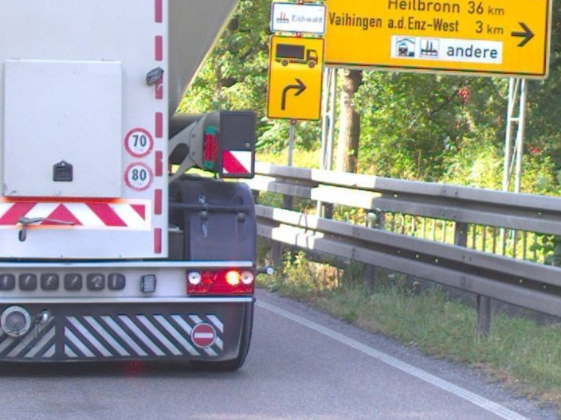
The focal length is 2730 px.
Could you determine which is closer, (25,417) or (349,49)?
(25,417)

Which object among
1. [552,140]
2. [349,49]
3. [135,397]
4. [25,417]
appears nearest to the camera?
[25,417]

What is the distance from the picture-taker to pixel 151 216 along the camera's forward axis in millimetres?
16758

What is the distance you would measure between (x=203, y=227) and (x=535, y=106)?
64.1ft

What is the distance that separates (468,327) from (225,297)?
4069mm

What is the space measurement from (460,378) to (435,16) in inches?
563

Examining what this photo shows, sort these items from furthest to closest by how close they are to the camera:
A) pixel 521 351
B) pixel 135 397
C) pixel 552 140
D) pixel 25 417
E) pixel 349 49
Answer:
1. pixel 552 140
2. pixel 349 49
3. pixel 521 351
4. pixel 135 397
5. pixel 25 417

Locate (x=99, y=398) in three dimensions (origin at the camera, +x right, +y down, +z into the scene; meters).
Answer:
(-1.07, 1.10, 16.11)

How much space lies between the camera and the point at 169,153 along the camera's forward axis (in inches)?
663

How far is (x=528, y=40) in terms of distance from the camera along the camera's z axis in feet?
104

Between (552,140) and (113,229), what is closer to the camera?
(113,229)

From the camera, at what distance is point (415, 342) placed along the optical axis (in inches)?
793

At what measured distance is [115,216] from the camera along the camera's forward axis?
1669 cm

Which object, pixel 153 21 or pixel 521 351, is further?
pixel 521 351

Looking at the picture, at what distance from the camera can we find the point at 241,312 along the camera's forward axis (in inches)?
663

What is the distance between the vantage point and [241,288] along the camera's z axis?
16783mm

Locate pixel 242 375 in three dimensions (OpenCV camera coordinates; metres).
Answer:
(-0.24, 1.06, 17.52)

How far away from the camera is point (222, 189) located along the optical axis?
1737cm

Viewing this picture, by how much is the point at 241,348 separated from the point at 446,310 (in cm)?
526

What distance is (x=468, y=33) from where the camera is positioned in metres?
31.6

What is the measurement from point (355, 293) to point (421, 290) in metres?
1.04

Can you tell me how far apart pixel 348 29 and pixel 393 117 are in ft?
54.0

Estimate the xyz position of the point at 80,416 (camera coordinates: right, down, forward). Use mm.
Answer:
(-1084, 1116, 14851)
